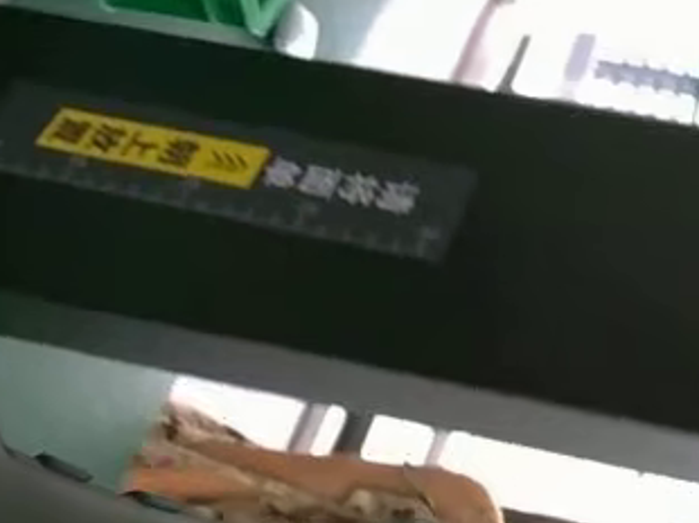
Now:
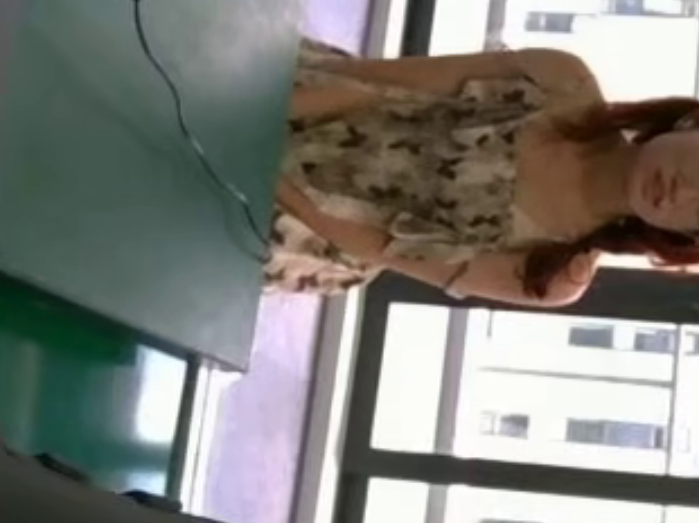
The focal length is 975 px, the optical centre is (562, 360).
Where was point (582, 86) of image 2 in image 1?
[480, 517]
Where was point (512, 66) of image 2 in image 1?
[410, 482]
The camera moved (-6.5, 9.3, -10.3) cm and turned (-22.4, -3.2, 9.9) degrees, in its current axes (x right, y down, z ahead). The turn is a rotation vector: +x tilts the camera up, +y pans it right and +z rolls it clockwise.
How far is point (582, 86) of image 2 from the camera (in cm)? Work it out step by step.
Match in image 1: (480, 517)
Lens distortion: small
Corrected for the turn = (480, 517) rotated by (22.4, 3.2, -9.9) degrees = (529, 140)
Parallax in y = 140 - 86 = 54 px
Pixels from centre = 140 - 360 = -220 px
Depth = (focal length × move down - pixels from centre × move ahead) / parallax = (975 × 9.3 - (-220) × (-10.3)) / 54 = (9067.5 - 2266) / 54 = 6801.5 / 54 = 126.0 cm
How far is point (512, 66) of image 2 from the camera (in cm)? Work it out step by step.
Match in image 1: (410, 482)
Lens distortion: small
Corrected for the turn = (410, 482) rotated by (22.4, 3.2, -9.9) degrees = (453, 117)
Parallax in x = 453 - 512 = -59 px
Pixels from centre = 453 - 562 = -109 px
Depth = (focal length × move right - pixels from centre × move ahead) / parallax = (975 × (-6.5) - (-109) × (-10.3)) / (-59) = (-6337.5 - 1122.7) / (-59) = -7460.2 / (-59) = 126.4 cm
